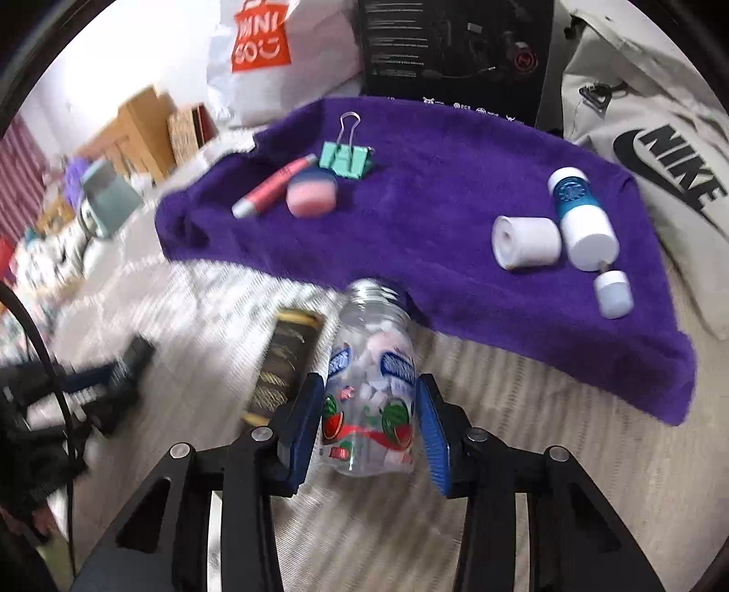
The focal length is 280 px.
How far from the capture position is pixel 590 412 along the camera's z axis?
0.105 metres

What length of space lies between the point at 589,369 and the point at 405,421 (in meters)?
0.096

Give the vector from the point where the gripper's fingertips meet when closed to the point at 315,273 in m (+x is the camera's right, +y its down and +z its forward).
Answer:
(-0.028, -0.055, 0.010)

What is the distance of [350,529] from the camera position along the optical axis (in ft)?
0.309

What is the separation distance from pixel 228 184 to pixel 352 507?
0.226 metres

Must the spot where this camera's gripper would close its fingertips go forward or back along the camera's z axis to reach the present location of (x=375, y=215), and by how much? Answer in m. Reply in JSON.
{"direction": "forward", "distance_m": 0.049}

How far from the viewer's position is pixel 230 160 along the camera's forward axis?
0.599 ft

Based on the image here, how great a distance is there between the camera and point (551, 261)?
0.134m

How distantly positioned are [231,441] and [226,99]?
0.402 meters

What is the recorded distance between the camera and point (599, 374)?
4.02 inches

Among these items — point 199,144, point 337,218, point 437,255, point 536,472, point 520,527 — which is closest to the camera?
point 536,472

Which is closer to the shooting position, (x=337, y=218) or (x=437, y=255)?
(x=437, y=255)

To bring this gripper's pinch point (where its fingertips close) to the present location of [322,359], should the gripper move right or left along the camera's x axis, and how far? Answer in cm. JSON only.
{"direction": "left", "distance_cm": 2.5}

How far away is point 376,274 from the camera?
4.75 inches

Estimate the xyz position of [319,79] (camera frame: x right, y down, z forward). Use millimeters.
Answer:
(-60, -273, 245)

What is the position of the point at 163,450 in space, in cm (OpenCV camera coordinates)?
(-11.9, 8.1, 11.4)

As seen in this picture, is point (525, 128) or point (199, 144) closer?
point (525, 128)

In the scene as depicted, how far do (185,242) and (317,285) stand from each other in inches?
4.55

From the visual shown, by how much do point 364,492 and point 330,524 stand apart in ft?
0.074

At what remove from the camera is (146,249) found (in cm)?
20.6

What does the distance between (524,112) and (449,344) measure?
0.284m

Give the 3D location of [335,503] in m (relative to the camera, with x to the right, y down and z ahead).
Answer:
(-0.015, 0.085, 0.101)

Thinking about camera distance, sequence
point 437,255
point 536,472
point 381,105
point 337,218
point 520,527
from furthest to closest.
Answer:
point 381,105 → point 337,218 → point 437,255 → point 520,527 → point 536,472

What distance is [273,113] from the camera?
28.0 cm

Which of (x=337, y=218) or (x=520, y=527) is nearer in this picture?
(x=520, y=527)

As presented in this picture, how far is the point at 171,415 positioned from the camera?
0.125m

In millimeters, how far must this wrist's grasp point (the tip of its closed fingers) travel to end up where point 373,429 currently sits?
41
